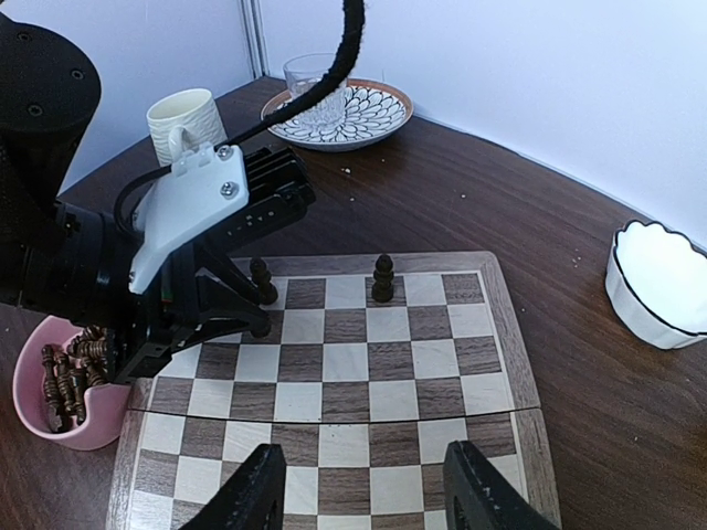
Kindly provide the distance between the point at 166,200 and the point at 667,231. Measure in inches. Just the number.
17.2

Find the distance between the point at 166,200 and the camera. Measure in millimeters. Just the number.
151

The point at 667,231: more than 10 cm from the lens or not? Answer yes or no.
yes

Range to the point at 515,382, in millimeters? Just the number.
231

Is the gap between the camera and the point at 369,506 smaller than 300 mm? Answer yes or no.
yes

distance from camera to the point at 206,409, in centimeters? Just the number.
22.4

